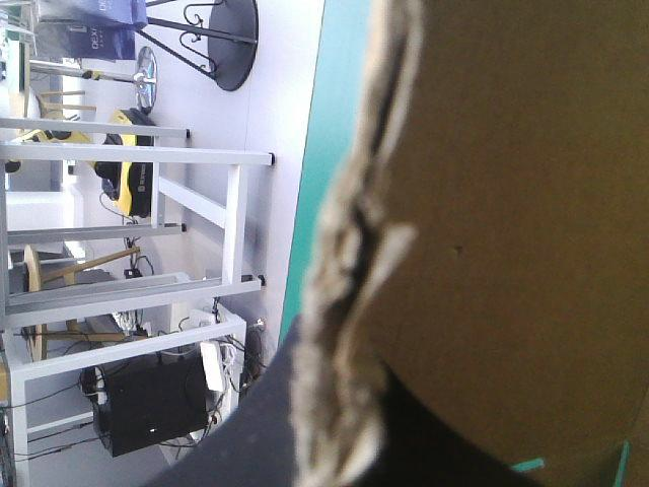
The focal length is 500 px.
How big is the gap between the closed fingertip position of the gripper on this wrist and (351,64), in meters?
0.384

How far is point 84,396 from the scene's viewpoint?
7.912ft

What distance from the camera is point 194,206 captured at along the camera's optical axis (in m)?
2.725

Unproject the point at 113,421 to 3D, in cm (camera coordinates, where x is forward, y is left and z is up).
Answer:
(202.9, 83.1, -81.4)

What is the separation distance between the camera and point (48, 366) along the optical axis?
1865mm

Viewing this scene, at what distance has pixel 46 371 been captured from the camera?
1861 mm

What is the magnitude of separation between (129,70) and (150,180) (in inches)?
48.88

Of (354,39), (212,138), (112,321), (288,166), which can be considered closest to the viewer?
(354,39)

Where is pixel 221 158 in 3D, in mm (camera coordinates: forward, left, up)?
(2075, 410, 248)

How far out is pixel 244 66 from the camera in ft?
7.880

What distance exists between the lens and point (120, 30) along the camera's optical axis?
7.983 feet

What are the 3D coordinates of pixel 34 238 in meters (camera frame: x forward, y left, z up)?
(3.181, 1.793, -0.128)

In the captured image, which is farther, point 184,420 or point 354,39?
point 184,420

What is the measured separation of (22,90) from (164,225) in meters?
1.335

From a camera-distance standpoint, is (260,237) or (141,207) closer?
(260,237)

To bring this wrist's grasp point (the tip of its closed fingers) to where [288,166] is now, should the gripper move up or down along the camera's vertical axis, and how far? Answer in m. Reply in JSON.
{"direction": "up", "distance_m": 0.239}

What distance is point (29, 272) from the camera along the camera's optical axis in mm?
3682

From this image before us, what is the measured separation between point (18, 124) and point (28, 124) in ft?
0.190

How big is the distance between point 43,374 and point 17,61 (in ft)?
7.956

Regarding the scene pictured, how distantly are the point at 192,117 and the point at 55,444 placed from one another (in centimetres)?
189.0

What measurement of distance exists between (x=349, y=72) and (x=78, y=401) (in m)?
2.541

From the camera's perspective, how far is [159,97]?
11.620ft

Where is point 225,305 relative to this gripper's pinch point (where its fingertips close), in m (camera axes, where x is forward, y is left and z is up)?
(2.367, 0.472, -0.402)

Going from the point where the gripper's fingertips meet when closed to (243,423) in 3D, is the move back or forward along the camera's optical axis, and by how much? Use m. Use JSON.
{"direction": "back", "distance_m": 0.046}

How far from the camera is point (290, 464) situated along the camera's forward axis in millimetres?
63

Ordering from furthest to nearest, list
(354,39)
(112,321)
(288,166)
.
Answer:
(112,321) > (288,166) > (354,39)

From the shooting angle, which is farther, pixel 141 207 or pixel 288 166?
pixel 141 207
